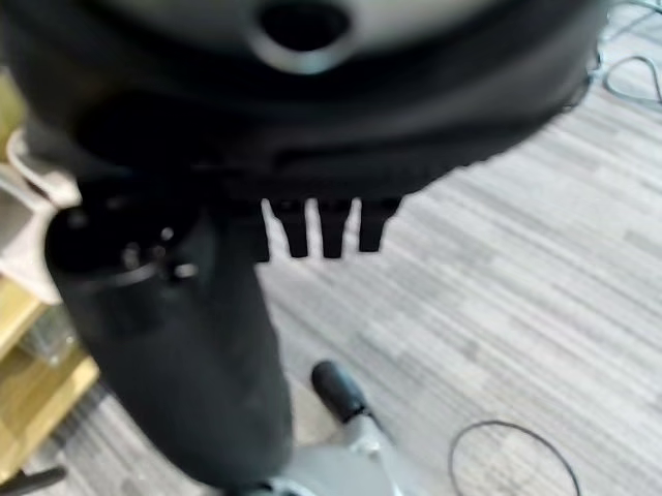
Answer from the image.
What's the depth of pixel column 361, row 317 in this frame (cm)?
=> 58.4 cm.
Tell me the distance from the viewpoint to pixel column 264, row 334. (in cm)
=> 7.8 cm.
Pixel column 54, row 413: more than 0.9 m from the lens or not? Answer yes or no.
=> No.
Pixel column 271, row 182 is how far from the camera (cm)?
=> 5.8 cm.
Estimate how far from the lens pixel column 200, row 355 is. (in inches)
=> 2.6 in.
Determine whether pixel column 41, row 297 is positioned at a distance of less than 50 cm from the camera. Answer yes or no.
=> Yes.
